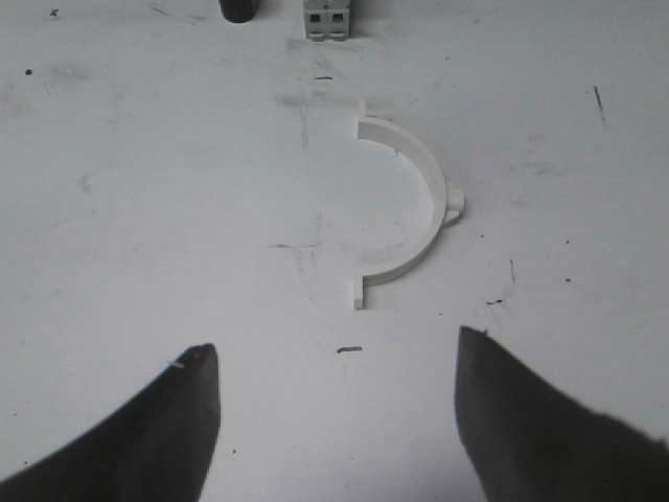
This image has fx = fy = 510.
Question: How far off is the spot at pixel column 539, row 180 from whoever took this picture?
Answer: The distance between the lens and the spot at pixel column 539, row 180 is 36.7 cm.

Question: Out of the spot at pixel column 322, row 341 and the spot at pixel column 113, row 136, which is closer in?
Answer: Between the spot at pixel column 322, row 341 and the spot at pixel column 113, row 136, the lens is nearest to the spot at pixel column 322, row 341.

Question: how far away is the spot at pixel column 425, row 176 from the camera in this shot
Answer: From where the picture was taken, the spot at pixel column 425, row 176 is about 36.6 cm away.

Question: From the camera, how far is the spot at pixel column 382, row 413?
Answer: Seen from the camera, the spot at pixel column 382, row 413 lies at a depth of 30.2 cm.

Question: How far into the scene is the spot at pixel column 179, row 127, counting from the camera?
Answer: The estimated depth of the spot at pixel column 179, row 127 from the camera is 39.0 cm.

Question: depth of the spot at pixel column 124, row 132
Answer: The depth of the spot at pixel column 124, row 132 is 38.8 cm.

